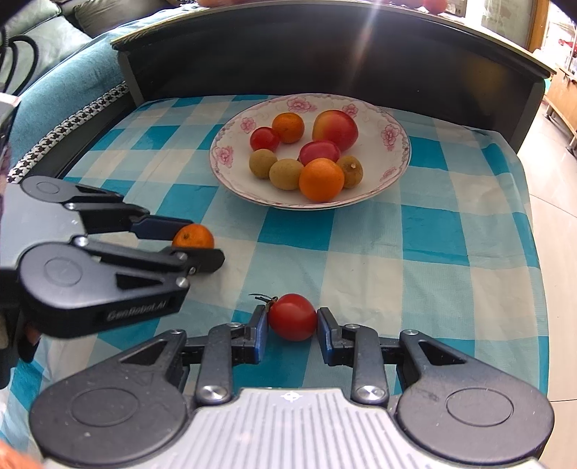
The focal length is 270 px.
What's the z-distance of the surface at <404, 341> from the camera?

8.3 centimetres

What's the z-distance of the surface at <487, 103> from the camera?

21.8 centimetres

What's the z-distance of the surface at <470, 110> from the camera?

23.7 centimetres

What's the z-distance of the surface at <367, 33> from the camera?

20.8 centimetres

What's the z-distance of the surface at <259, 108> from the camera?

25.6 centimetres

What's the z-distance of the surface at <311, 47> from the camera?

24.3 centimetres

